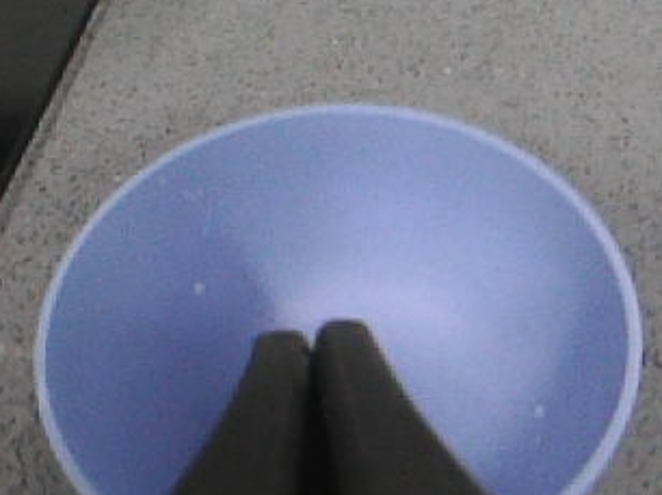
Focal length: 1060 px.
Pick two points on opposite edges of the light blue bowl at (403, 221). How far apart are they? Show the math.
Real size ~ 14.7 cm
Edges: (44, 318), (639, 325)
Size in pixels = sqrt((639 - 44)**2 + (325 - 318)**2) = 595 px
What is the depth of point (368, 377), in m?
0.099
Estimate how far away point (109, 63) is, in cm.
46.2
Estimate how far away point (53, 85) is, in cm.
44.9
